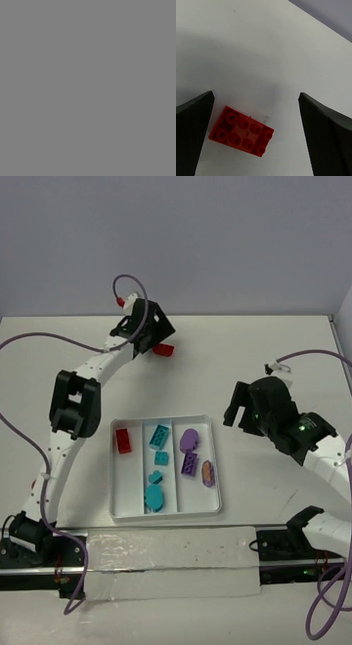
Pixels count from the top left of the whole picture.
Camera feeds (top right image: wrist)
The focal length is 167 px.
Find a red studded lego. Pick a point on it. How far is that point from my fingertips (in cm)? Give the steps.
Where the fingertips would meet: at (255, 94), depth ≈ 14.9 cm
Red studded lego: at (241, 131), depth ≈ 15.6 cm
Forward = object depth − fingertip depth = 15.6 − 14.9 = 0.7 cm
Right of the fingertips ≈ -1.3 cm
Down from the fingertips ≈ 3.6 cm
Distance = √(forward² + right² + down²) = √(0.7² + (-1.3)² + 3.6²) = 3.9 cm
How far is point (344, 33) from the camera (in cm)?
26.4
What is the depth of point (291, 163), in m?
0.219
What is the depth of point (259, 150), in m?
0.168
